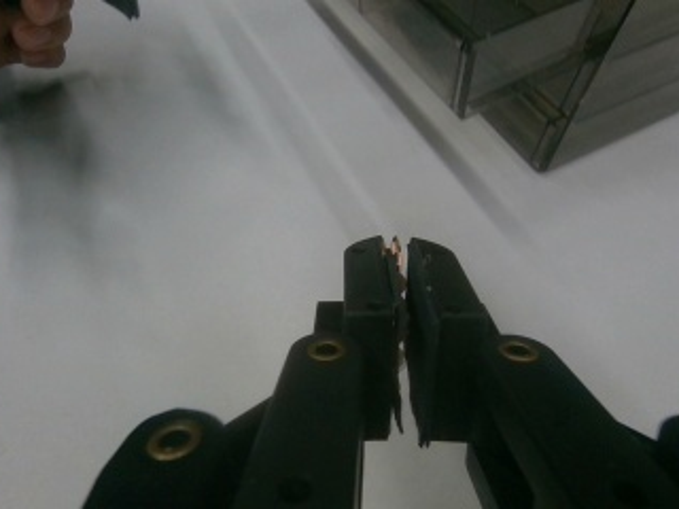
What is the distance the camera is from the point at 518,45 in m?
0.16

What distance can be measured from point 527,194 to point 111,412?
22.0 centimetres

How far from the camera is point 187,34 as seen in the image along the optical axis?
0.32m

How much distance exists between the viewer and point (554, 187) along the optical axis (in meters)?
0.24

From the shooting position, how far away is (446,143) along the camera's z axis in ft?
0.85

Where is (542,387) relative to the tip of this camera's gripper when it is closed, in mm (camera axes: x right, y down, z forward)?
(16, 11, -52)

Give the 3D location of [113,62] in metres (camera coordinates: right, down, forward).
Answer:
(-0.149, -0.127, 0.305)

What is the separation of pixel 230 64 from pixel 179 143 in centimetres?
7.2

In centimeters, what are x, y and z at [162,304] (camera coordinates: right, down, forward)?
(-8.1, 2.3, 21.4)

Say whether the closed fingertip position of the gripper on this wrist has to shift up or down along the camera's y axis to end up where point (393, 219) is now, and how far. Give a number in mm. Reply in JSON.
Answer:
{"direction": "up", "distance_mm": 24}

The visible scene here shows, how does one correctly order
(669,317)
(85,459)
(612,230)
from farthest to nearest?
(612,230), (669,317), (85,459)

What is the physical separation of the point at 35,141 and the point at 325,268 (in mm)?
192

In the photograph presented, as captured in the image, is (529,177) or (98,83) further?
(98,83)

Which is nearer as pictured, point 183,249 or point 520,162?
point 183,249

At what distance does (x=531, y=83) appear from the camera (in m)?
0.18

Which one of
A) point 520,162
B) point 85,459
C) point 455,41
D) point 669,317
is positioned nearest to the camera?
point 455,41

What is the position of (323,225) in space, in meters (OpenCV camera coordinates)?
(-0.008, -0.014, 0.233)

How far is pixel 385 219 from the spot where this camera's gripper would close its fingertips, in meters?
0.12

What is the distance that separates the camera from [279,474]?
0.05 meters

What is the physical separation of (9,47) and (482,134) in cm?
26.6

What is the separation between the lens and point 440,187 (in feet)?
0.80

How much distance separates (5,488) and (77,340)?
60mm

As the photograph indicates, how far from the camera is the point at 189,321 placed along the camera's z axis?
20.9 cm

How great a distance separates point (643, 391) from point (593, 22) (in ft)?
0.48

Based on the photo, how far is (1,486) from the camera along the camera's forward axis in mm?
177

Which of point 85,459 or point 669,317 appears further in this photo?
point 669,317

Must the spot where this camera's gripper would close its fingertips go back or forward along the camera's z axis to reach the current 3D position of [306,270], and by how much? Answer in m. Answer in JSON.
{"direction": "forward", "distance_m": 0.108}
